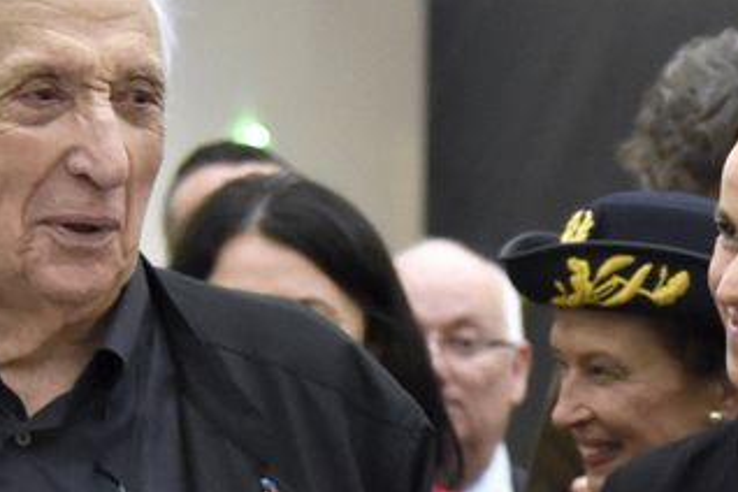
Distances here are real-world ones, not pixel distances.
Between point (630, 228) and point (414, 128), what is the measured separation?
17.3m

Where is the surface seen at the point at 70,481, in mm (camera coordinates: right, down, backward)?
(-329, 260, -4439)

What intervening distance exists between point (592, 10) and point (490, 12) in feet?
0.90

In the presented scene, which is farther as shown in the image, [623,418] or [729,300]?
[623,418]

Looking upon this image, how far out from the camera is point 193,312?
15.4ft

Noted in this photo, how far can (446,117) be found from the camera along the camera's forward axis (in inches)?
393

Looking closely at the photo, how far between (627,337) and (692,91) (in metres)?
0.53

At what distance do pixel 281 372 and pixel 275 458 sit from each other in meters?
0.13

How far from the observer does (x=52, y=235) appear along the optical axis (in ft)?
14.6

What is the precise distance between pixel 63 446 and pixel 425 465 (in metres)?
0.46

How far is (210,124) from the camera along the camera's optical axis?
60.1 feet

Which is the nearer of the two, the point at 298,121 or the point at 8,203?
the point at 8,203

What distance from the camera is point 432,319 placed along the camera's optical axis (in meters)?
8.13

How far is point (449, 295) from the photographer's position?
814cm

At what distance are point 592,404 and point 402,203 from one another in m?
17.1

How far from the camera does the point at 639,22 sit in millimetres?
9691

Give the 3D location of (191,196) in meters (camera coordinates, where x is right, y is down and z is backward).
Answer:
(-0.34, -0.10, -7.75)

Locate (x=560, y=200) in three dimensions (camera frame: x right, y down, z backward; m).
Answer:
(0.48, -0.11, -10.02)

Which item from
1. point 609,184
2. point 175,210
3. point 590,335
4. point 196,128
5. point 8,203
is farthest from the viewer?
point 196,128

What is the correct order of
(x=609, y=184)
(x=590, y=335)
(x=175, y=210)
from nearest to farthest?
(x=590, y=335)
(x=175, y=210)
(x=609, y=184)

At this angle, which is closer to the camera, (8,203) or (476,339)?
(8,203)

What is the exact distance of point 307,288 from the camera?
6.49 m

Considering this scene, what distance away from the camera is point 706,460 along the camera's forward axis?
5003 millimetres
